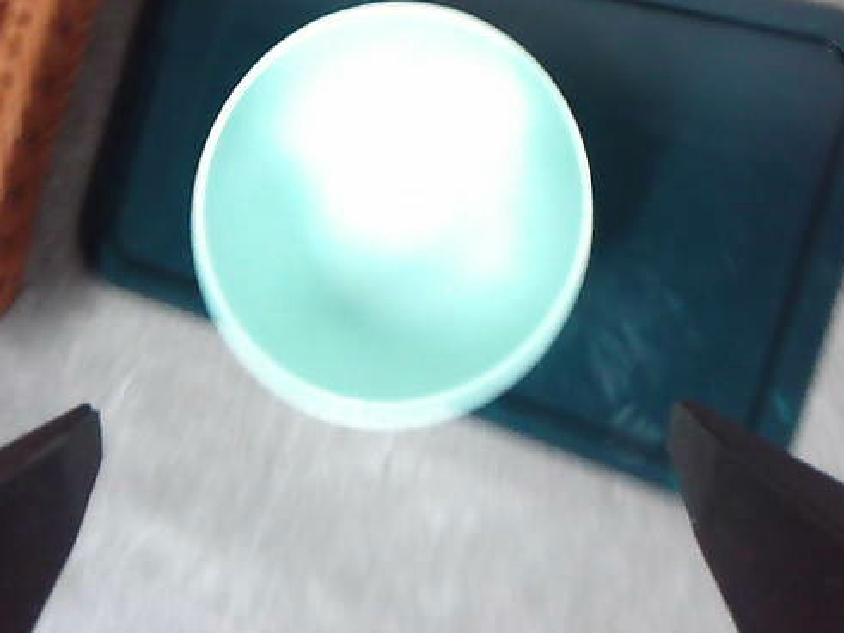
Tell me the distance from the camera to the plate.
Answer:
25.4 centimetres
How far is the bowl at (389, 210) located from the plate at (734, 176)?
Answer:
11.5 centimetres
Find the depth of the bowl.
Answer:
27.6 centimetres
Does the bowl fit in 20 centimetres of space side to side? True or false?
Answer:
true
